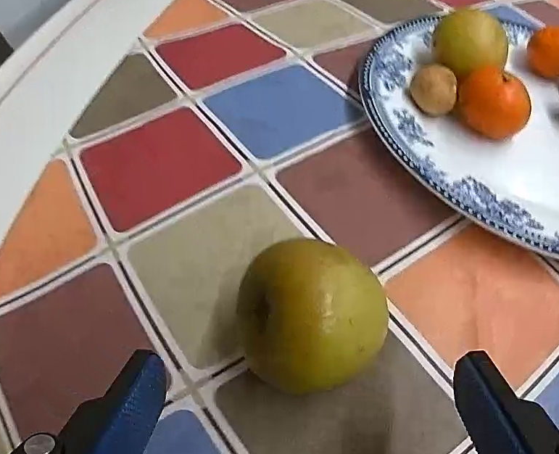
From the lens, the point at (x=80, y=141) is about 22.7cm away.
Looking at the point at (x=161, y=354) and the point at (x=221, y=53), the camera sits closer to the point at (x=161, y=354).
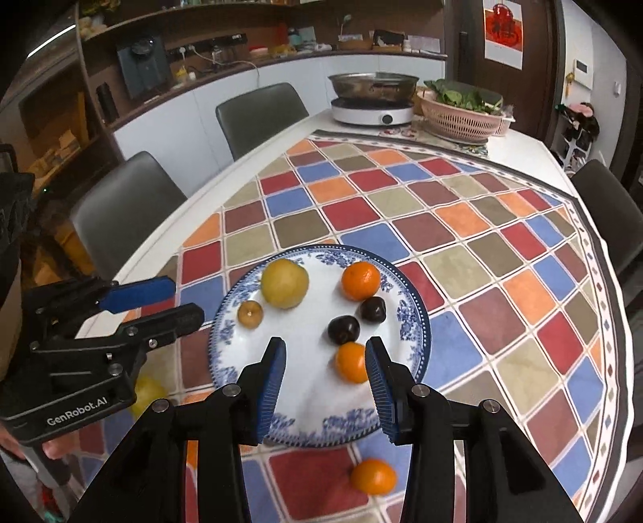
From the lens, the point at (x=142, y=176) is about 58.8cm away.
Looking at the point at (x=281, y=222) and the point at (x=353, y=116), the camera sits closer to the point at (x=281, y=222).
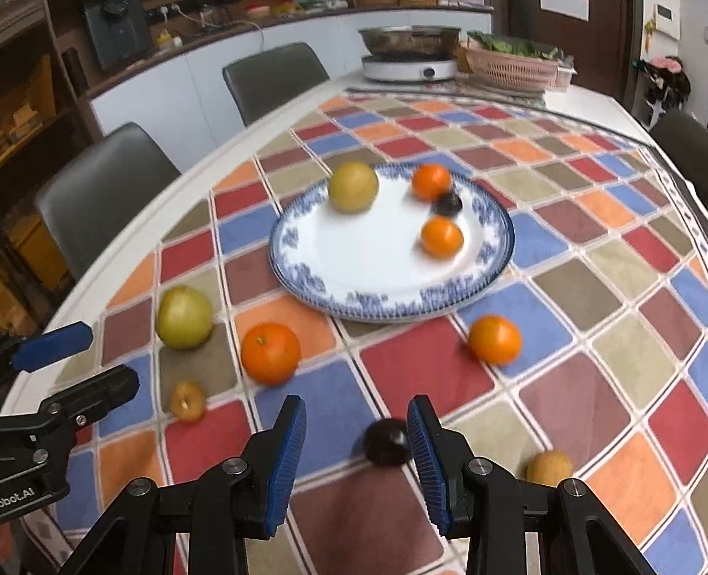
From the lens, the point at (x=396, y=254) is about 26.9cm away.
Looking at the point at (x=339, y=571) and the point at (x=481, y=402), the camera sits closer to the point at (x=339, y=571).
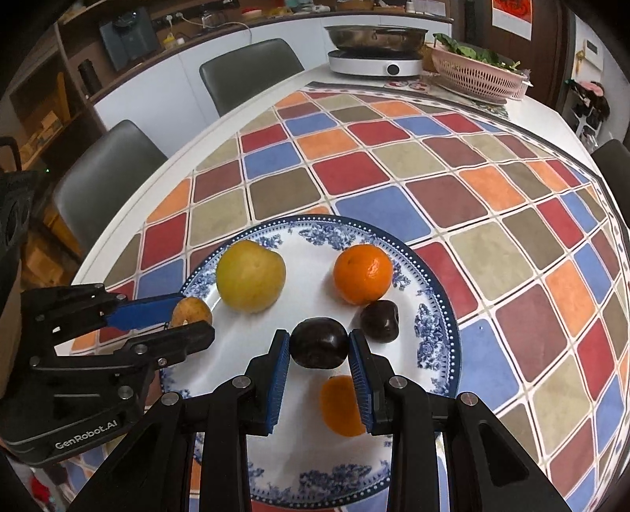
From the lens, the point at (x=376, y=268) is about 14.2cm away.
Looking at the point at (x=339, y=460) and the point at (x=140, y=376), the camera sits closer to the point at (x=140, y=376).
